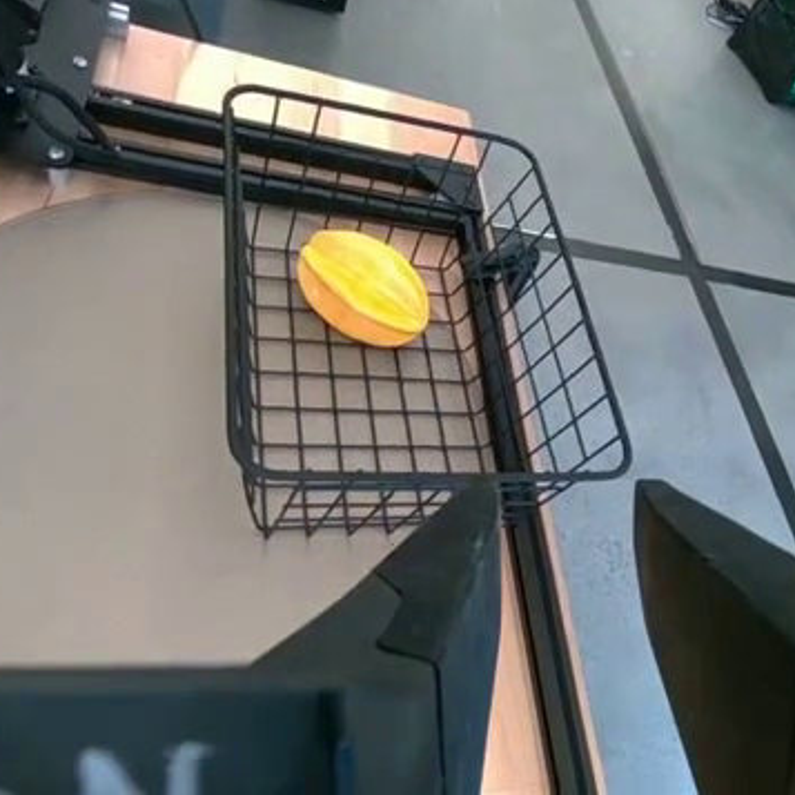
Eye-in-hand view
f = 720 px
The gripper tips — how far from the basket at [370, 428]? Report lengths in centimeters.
40.6 centimeters
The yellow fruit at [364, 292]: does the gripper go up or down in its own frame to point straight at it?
down
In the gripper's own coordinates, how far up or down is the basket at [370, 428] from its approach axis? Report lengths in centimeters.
down 14.3 centimeters
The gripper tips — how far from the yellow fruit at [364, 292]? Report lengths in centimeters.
42.2 centimeters
